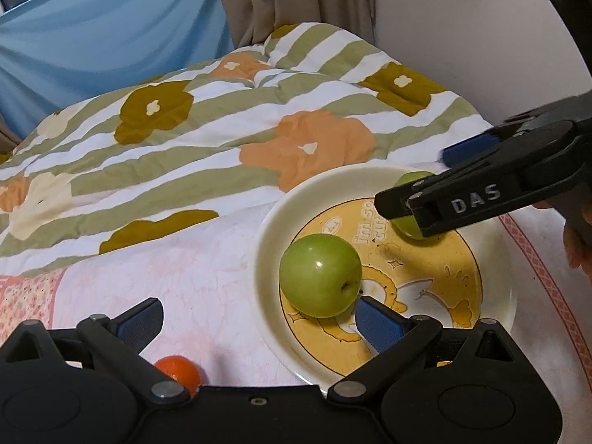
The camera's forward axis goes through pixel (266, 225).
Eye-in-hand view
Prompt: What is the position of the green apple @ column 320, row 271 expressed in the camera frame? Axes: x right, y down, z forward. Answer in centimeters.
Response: (3.6, 2.4, 18.0)

